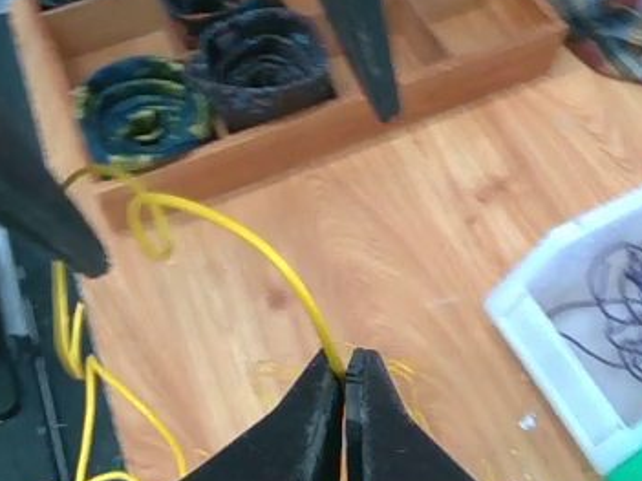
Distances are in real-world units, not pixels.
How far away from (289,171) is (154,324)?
14.3cm

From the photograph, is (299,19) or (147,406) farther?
(299,19)

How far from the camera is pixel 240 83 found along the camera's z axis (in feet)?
1.827

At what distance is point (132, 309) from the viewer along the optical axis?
509mm

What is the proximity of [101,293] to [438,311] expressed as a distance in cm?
21.6

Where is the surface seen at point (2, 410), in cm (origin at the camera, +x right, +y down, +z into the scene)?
(-18.4, 9.9, 46.9)

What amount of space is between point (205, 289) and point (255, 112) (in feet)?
0.388

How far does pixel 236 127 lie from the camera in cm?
52.0

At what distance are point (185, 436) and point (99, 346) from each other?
0.083 metres

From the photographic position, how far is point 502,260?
0.514 meters

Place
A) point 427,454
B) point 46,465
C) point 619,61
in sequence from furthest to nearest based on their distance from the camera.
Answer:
point 619,61 > point 46,465 > point 427,454

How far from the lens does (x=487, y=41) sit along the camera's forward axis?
616 mm

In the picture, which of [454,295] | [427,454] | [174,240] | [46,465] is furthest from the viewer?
[174,240]

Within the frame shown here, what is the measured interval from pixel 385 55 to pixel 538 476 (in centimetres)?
33.3

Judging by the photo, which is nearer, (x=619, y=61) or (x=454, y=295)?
(x=454, y=295)

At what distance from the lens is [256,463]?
3.51 inches

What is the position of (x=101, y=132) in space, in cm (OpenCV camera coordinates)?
(-14.2, -7.0, 52.7)

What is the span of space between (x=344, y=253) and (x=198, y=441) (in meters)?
0.153

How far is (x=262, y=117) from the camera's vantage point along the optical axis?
51.9cm

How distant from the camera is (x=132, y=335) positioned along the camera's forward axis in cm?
50.0

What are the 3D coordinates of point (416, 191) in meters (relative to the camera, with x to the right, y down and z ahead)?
(0.067, -0.034, 0.547)

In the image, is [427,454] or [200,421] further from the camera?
[200,421]

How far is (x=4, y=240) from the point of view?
1.778ft
